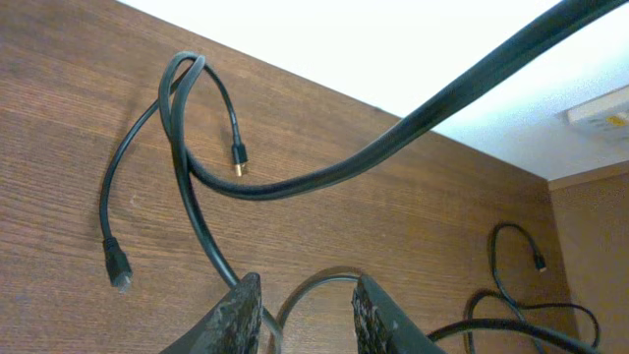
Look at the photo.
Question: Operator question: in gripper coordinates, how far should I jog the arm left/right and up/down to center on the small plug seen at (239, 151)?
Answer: left by 0.078 meters, down by 0.049 meters

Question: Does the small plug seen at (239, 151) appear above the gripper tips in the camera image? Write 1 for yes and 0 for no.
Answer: 1

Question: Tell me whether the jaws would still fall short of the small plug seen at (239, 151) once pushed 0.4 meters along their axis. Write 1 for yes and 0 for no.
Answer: 0

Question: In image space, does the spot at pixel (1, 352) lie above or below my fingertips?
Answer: below

